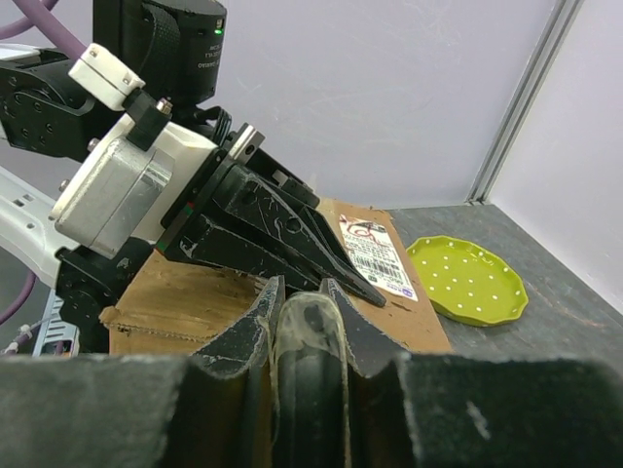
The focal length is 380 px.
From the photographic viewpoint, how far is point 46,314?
0.464 metres

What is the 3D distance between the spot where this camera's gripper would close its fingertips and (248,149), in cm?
8.7

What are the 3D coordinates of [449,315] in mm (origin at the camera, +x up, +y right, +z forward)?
(-116, 201, 548)

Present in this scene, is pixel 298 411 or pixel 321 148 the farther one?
pixel 321 148

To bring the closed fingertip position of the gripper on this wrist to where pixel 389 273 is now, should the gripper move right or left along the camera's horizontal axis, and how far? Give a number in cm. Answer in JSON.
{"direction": "right", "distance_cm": 6.3}

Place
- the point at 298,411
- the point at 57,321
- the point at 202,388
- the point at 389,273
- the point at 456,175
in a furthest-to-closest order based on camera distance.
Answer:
the point at 456,175 > the point at 57,321 > the point at 389,273 > the point at 298,411 > the point at 202,388

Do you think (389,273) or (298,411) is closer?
(298,411)

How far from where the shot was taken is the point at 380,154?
0.781 meters

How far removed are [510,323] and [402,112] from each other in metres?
0.425

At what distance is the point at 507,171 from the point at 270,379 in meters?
0.917

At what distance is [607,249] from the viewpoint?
2.161 feet

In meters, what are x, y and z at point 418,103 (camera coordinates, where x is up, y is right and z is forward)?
(0.254, 0.210, 0.736)

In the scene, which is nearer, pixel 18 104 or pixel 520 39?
pixel 18 104

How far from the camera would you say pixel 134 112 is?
0.139m

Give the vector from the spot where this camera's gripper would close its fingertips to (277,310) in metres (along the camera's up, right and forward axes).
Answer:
(-0.001, -0.007, -0.039)

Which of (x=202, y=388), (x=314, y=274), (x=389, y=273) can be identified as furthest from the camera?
(x=389, y=273)

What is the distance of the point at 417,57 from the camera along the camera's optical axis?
2.221 feet

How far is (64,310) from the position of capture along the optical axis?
0.365 meters

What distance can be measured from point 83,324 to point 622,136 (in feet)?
2.716

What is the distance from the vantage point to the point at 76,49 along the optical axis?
0.468 ft

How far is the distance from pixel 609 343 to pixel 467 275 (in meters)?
0.219

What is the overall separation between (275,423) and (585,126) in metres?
0.824

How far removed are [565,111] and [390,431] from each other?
86.6 centimetres

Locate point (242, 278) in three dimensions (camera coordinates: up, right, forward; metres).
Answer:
(-0.026, -0.041, 0.233)

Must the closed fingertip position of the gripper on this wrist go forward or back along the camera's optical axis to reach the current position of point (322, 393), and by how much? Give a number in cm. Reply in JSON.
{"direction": "back", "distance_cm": 7.9}

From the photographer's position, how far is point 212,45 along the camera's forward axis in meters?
0.220

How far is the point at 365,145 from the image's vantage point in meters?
0.760
